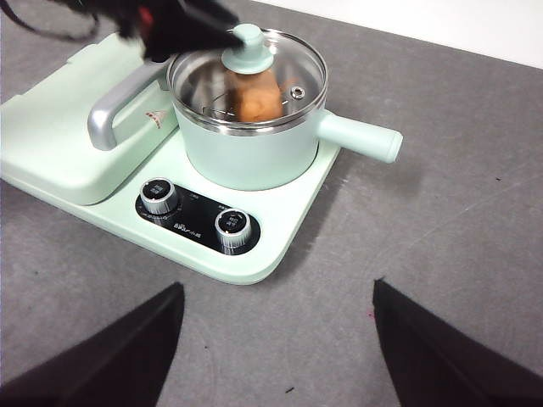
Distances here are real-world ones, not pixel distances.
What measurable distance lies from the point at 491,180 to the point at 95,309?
48.4 cm

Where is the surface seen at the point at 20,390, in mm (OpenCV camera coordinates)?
(-46, 34, 68)

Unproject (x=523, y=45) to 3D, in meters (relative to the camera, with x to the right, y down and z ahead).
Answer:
(0.407, -0.260, 0.634)

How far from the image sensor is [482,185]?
48.5 cm

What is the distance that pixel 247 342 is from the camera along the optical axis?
1.184 feet

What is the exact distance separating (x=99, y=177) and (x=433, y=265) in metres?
0.356

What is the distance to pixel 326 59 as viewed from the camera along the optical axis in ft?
2.112

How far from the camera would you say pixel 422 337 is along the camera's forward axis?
8.7cm

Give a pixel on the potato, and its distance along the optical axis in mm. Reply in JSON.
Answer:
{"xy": [258, 94], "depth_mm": 371}

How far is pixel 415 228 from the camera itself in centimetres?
44.4

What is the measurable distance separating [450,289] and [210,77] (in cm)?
33.5

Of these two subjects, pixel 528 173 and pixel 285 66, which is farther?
pixel 528 173

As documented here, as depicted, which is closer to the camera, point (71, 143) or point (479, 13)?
point (71, 143)

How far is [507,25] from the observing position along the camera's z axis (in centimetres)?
62.4

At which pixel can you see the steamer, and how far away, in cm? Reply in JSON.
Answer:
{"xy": [247, 140], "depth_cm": 34.4}

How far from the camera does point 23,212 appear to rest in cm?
44.4

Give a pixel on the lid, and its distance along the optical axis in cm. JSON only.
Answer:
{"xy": [247, 76], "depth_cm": 36.1}

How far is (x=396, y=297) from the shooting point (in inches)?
4.27

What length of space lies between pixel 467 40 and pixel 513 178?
0.992 feet
